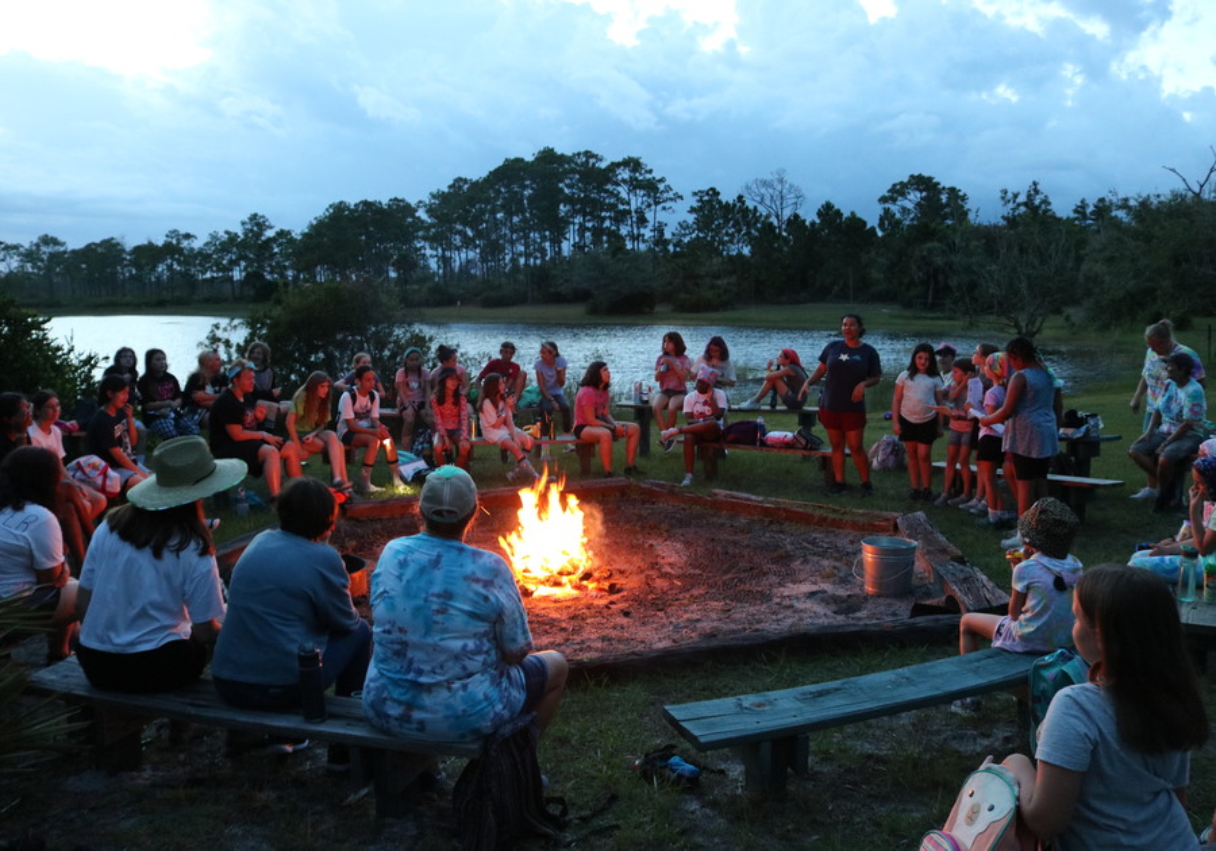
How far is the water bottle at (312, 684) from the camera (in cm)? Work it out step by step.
Endpoints: (309, 645), (314, 722)
Real span ≈ 30.4 cm
Span in the image = √((314 − 309)² + (722 − 645)²) = 77 px
Focal length ≈ 980 px
Distance = focal length × real span / span in the image = 980 × 30.4 / 77 = 386.9 cm
